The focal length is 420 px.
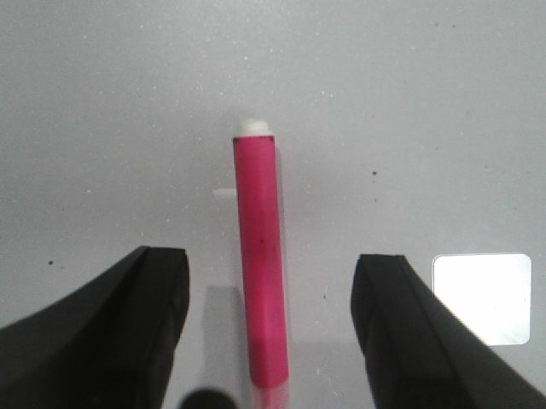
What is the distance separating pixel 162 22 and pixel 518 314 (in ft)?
0.548

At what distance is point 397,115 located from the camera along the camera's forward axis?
0.151 m

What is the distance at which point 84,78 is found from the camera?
0.515 feet

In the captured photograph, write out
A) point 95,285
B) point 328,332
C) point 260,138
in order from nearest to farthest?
point 95,285 < point 260,138 < point 328,332

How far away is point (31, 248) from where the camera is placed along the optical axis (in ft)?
0.536

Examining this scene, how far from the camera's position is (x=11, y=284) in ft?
0.540

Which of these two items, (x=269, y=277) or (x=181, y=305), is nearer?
(x=181, y=305)

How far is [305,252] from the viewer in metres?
0.156

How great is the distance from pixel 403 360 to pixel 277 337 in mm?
77

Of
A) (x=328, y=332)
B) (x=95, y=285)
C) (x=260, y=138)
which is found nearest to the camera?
(x=95, y=285)

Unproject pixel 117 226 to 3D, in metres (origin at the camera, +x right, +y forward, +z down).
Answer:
(-0.059, 0.160, 0.015)

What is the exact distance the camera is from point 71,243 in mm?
162

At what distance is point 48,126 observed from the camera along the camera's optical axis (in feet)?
0.522

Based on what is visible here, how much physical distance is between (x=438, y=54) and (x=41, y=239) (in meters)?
0.162

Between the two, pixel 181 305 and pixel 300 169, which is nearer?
pixel 181 305

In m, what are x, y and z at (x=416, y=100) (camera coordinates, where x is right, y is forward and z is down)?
(0.051, 0.150, -0.031)

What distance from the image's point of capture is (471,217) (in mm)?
153

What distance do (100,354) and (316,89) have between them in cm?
11.1

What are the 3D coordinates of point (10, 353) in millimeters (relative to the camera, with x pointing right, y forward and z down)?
(-42, 68, 27)

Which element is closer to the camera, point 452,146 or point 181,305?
point 181,305

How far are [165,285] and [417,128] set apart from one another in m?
0.104

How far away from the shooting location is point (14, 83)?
159 mm

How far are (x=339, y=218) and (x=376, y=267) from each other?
0.049m
